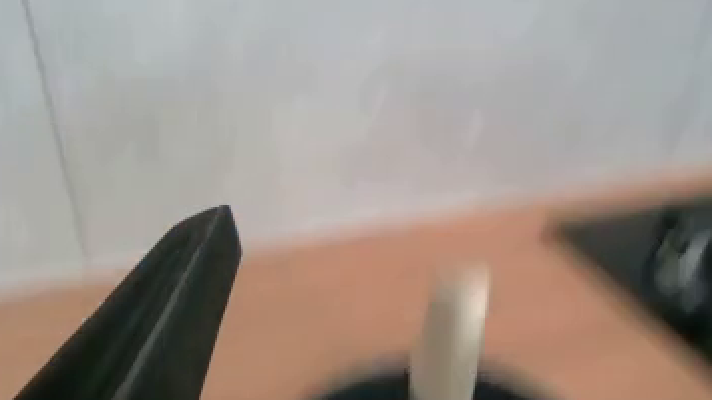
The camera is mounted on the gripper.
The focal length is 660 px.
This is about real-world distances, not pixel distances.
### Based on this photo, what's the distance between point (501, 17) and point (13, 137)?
roughly 19.6 in

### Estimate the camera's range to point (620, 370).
Close to 23.2 in.

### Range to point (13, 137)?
About 24.5 in.

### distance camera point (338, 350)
It's about 23.3 in away.

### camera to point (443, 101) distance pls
Roughly 29.9 in from the viewpoint.

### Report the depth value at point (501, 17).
28.8 in or so.

